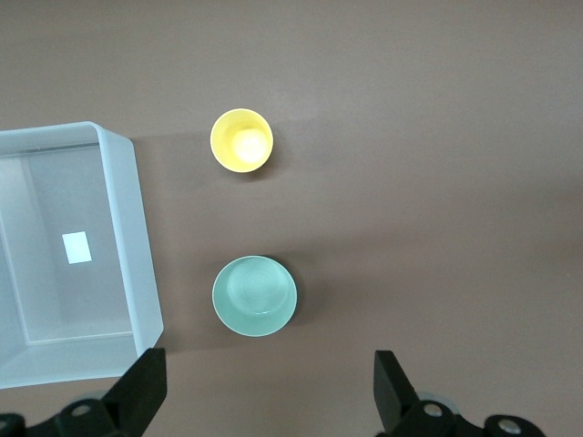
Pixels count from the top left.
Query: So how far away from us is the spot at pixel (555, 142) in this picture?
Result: Somewhere near 19.7 inches.
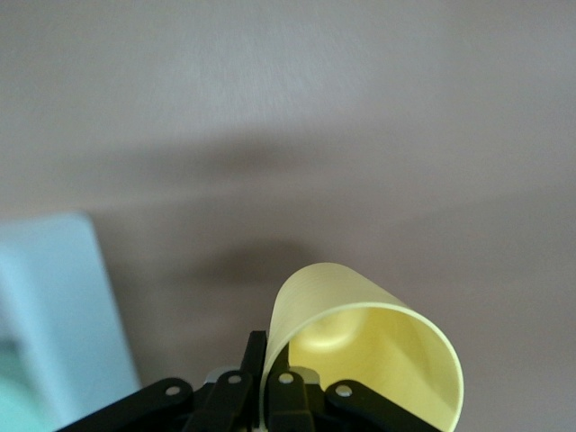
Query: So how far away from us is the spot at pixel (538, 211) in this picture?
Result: Somewhere near 11.1 inches.
